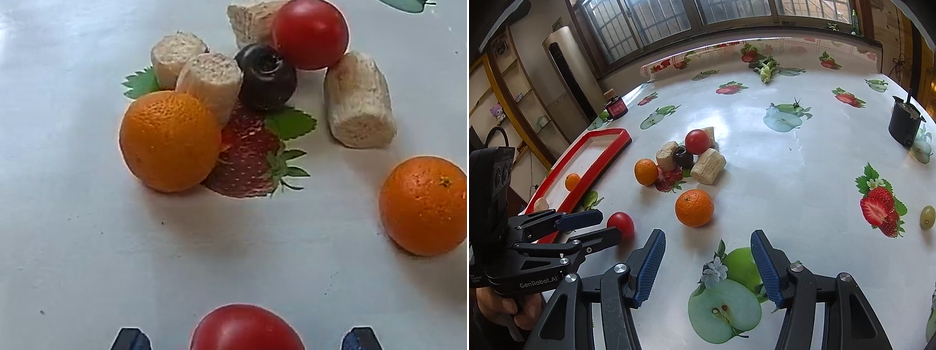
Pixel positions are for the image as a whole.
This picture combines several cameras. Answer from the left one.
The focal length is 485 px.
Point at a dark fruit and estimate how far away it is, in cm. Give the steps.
Pixel: (265, 78)
Edges: (265, 44), (269, 113)
Span in the image = sqrt((269 - 265)**2 + (113 - 44)**2) = 69 px
True span ~ 2.8 cm
Depth = focal length * true span / span in the image = 485 * 2.8 / 69 = 19.7 cm
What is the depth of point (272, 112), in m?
0.20
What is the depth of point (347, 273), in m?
0.17
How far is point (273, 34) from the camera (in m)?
0.19
